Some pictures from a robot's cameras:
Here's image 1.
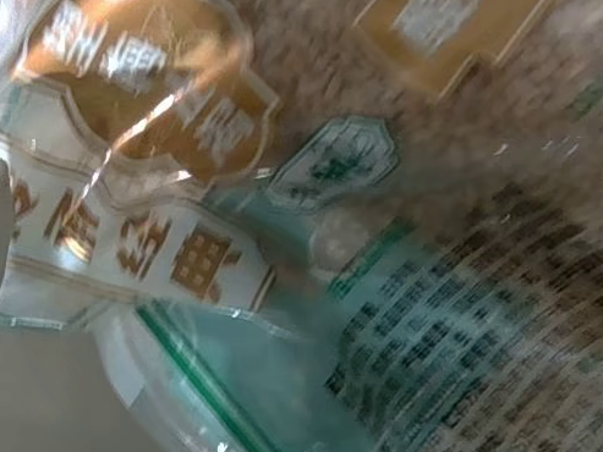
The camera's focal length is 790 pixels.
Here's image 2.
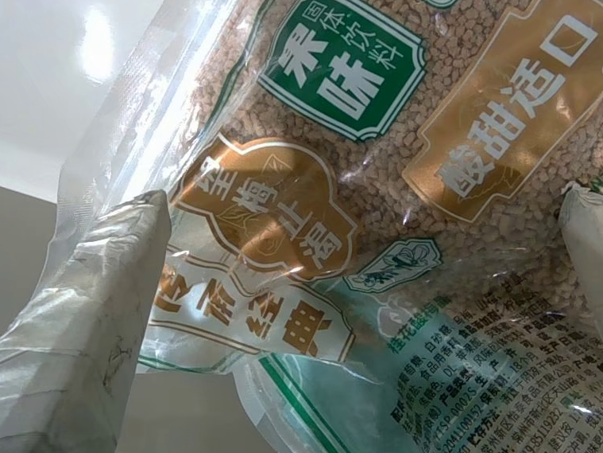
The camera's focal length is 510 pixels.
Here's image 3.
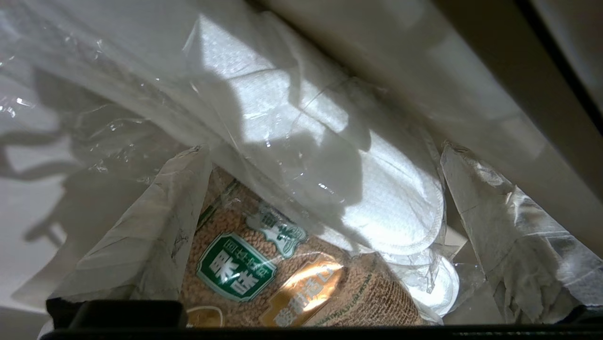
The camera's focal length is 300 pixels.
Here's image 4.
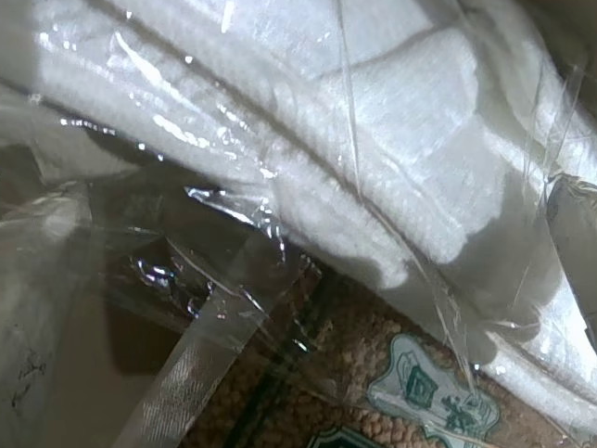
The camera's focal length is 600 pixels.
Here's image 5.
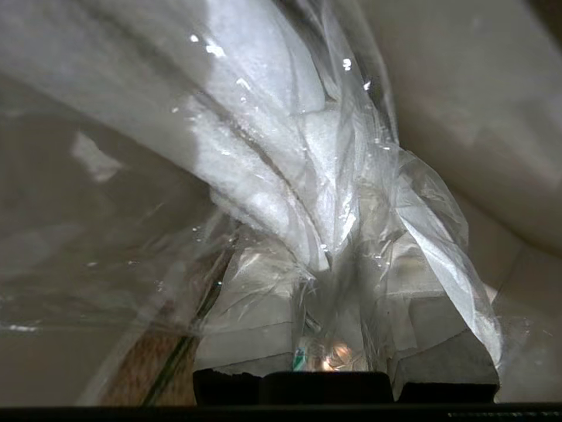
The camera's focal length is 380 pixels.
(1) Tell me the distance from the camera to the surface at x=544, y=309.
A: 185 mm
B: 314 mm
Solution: B
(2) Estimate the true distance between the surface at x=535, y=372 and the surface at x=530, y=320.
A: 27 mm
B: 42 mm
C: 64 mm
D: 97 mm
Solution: B
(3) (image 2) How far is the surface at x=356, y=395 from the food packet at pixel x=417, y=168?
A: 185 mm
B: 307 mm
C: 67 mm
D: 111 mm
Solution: C
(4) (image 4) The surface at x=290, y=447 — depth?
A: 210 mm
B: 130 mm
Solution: B
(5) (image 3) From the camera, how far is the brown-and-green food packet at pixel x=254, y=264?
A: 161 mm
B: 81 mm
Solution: A
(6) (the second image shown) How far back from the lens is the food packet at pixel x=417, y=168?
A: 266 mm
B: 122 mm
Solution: B
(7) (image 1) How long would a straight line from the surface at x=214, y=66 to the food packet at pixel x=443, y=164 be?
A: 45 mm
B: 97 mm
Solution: A
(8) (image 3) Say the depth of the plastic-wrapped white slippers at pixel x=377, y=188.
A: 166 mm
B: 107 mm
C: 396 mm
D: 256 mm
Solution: A
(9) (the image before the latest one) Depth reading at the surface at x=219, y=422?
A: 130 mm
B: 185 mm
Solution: A
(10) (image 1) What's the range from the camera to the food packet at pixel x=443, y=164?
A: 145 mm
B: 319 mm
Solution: A
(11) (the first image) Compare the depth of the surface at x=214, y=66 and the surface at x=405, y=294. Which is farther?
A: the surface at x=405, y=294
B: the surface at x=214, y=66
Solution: A
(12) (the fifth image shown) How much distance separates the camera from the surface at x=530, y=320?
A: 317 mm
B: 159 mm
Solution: A
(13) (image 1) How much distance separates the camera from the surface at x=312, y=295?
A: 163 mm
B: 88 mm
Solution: A
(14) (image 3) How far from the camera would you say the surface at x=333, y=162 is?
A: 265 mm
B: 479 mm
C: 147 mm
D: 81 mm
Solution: C
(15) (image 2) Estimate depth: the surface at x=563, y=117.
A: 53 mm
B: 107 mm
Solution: B
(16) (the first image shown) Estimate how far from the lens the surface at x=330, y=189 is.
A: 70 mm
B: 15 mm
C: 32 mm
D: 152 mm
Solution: D
